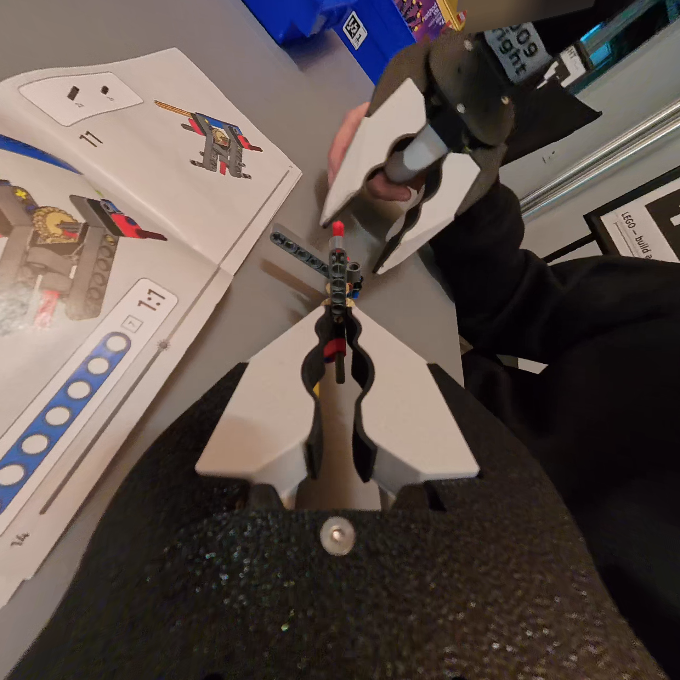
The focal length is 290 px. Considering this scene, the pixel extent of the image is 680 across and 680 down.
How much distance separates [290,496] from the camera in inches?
4.84

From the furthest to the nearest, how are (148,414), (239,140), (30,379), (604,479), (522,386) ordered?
(522,386) > (604,479) > (239,140) > (148,414) > (30,379)

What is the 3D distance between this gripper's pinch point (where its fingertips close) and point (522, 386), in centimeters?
30.2

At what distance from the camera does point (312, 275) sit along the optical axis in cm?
19.9

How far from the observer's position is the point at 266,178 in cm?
20.1

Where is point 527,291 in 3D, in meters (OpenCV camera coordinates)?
(0.240, -0.063, 0.366)

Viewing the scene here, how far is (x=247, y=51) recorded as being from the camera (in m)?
0.246

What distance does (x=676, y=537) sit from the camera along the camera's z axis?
0.203 meters

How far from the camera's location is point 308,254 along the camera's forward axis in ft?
0.506

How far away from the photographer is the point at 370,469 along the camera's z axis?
73 millimetres

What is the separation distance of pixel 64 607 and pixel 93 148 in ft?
0.527

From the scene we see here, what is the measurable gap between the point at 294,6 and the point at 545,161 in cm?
421.0

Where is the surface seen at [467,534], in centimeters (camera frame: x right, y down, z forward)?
(2.2, 3.4, 5.0)

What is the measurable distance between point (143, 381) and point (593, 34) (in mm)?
5567

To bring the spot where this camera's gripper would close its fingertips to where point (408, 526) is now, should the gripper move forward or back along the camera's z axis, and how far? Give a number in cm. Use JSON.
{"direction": "back", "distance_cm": 10.1}

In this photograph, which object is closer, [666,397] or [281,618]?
[281,618]

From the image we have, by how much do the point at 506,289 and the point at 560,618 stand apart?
0.385m

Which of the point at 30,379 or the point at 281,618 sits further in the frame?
the point at 30,379

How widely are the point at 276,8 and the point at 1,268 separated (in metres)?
0.352

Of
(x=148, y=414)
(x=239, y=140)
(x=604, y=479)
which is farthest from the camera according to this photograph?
(x=604, y=479)

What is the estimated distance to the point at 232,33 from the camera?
0.240 meters

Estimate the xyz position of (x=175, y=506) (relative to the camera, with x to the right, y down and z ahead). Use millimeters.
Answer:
(-33, 34, 58)

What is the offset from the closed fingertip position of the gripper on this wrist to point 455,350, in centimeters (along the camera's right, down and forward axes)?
(12.8, 2.6, 16.5)

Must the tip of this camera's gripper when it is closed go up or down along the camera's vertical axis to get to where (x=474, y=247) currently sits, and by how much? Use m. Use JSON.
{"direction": "up", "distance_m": 0.091}

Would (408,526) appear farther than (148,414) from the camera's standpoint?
No

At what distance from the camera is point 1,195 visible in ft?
0.270

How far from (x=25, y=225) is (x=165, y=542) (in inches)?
3.87
